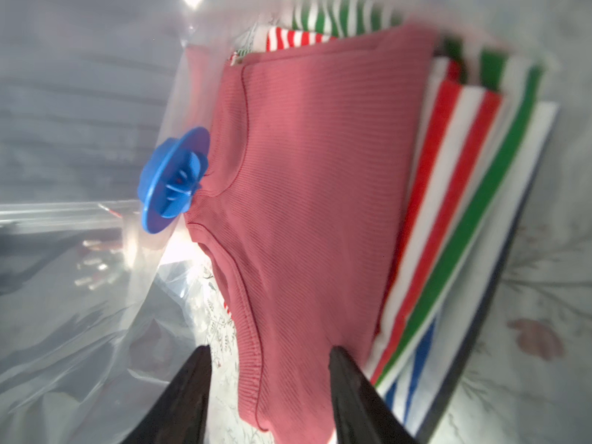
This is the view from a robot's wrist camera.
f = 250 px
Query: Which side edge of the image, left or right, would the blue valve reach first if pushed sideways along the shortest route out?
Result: left
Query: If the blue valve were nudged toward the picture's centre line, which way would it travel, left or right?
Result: right
